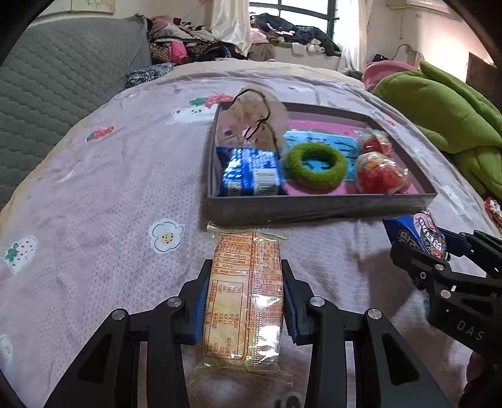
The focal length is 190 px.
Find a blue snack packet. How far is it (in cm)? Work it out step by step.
Location: (251, 172)
Edges: (223, 171), (280, 170)
Size in the image = √((280 - 223)² + (171 - 170)²) = 57 px
Physical size ≈ 5.2 cm
Distance from the camera = focal length × physical size / size in the image = 190 × 5.2 / 57 = 17.3 cm
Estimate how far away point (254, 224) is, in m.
0.173
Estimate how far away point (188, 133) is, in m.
0.273
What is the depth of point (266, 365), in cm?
6.5
